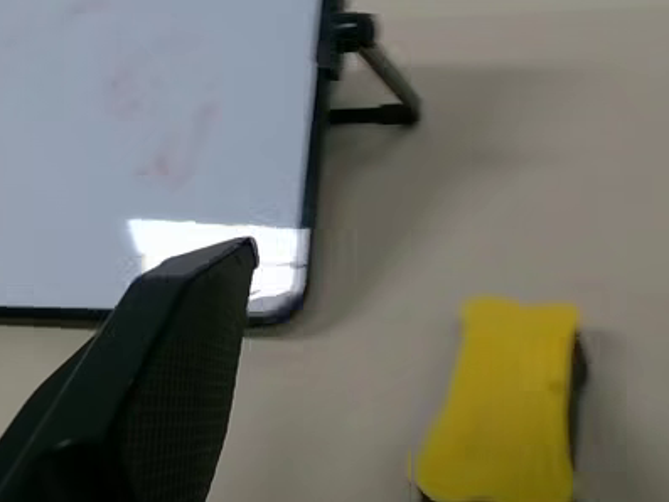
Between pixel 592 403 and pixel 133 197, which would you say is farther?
pixel 133 197

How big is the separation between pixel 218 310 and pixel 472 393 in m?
0.105

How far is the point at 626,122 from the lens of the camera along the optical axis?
10.61 inches

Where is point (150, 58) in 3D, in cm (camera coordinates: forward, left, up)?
(24.5, 6.7, 7.1)

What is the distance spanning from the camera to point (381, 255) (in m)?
0.237

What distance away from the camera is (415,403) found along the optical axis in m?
0.189

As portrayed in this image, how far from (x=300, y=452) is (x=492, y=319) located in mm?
64

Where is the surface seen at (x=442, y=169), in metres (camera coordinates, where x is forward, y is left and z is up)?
(0.266, -0.044, 0.033)

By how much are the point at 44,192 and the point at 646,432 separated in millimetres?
208

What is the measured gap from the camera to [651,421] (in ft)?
0.550

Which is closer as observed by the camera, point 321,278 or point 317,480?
point 317,480

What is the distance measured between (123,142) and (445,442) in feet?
0.494

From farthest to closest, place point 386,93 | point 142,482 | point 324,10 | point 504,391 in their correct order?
1. point 386,93
2. point 324,10
3. point 504,391
4. point 142,482

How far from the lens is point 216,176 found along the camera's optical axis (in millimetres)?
225

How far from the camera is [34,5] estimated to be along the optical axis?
26.8cm

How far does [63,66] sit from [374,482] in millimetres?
189

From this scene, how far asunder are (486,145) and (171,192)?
0.128m

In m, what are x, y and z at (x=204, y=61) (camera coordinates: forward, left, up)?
(0.239, 0.046, 0.068)

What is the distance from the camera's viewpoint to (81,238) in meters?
0.233

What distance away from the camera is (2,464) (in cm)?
6.2

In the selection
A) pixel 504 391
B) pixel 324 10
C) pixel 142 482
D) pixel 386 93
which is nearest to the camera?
pixel 142 482

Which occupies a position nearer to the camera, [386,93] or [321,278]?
[321,278]

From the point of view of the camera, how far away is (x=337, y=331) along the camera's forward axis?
0.707 ft
